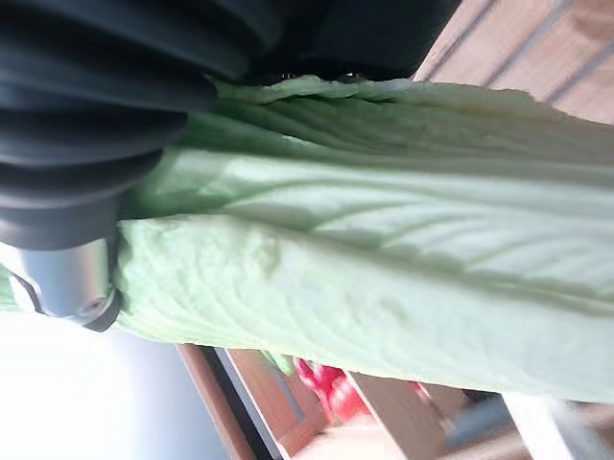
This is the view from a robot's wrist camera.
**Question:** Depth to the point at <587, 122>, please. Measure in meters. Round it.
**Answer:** 0.08 m.

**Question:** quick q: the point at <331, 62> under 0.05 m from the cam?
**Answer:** No.

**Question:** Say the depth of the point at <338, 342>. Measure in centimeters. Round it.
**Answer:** 9 cm.

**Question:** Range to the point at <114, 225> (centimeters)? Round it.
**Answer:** 8 cm.

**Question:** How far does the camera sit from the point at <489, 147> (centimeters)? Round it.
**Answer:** 7 cm.

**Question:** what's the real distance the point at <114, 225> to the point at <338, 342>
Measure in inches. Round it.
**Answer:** 3 in.

